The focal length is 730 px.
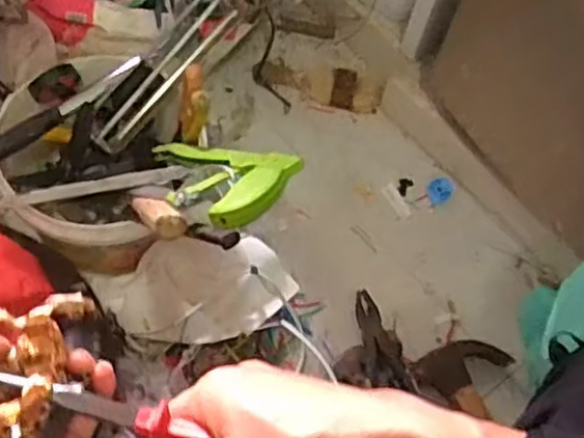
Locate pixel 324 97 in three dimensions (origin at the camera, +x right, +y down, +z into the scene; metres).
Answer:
(0.044, -0.171, 1.037)

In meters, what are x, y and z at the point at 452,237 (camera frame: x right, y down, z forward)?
(0.205, 0.024, 0.950)

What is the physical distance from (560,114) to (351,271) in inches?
12.42

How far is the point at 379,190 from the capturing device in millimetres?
977

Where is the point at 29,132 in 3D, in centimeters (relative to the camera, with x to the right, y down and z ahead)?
(-28.1, -9.2, 76.3)

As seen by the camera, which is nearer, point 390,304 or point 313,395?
point 313,395

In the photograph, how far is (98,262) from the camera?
0.838 m

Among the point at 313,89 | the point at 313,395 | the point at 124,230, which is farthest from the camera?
the point at 313,89

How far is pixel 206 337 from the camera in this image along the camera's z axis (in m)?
0.820

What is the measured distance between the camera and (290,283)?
0.846 meters

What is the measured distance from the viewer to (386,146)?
40.11 inches

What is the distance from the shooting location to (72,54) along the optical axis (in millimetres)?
880

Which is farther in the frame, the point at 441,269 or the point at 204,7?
the point at 441,269

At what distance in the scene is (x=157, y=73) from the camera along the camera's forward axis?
0.836m

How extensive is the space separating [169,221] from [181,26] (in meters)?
0.319

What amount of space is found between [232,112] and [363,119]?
183 millimetres

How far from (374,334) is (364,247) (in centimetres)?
13.1

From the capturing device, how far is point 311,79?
1.044m

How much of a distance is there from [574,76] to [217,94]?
1.610ft

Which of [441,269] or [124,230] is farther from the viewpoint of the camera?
[441,269]

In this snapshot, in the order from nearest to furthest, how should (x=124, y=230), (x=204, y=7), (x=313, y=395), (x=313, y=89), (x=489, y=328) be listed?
(x=313, y=395)
(x=124, y=230)
(x=204, y=7)
(x=489, y=328)
(x=313, y=89)

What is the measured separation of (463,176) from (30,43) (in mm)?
575

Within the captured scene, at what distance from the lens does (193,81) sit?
771 mm
